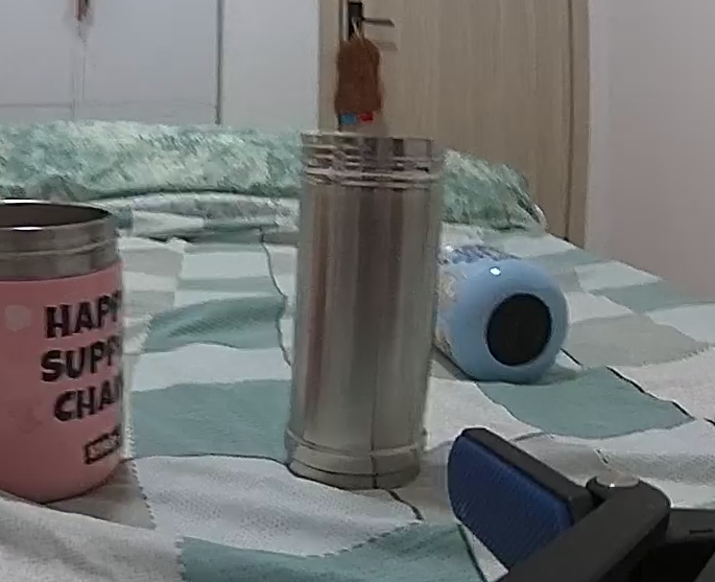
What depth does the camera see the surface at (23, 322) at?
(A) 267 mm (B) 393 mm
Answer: (A)
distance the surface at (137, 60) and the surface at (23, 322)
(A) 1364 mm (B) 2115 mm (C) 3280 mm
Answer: (B)
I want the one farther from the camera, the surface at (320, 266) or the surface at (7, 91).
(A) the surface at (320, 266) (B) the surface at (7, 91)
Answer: (B)
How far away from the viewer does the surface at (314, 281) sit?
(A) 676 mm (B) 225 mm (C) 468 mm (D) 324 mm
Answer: (D)
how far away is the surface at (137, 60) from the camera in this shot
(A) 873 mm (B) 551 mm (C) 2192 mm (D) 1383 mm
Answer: (C)
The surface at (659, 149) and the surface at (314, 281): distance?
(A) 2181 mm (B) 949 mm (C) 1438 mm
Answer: (A)
